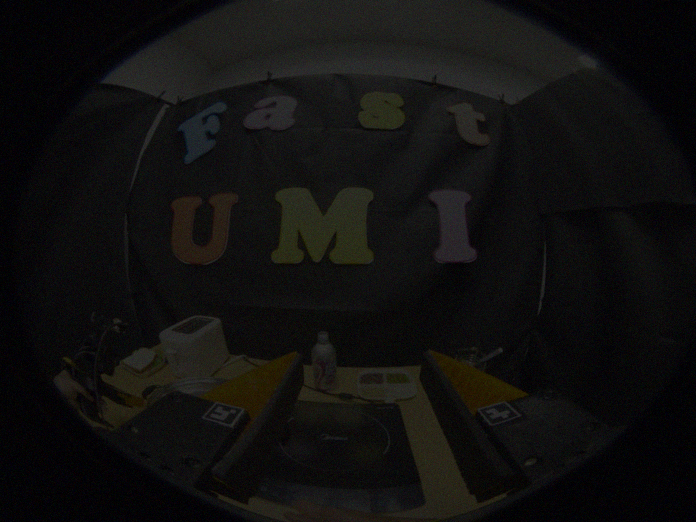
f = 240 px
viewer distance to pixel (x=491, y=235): 30.4 in.
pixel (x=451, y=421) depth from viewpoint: 2.9 in.
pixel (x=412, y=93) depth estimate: 31.8 in.
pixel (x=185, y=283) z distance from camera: 30.7 in.
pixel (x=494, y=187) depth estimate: 30.0 in.
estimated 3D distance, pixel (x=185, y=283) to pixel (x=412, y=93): 55.2 in.
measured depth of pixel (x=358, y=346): 32.0 in.
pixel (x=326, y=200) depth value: 32.8 in.
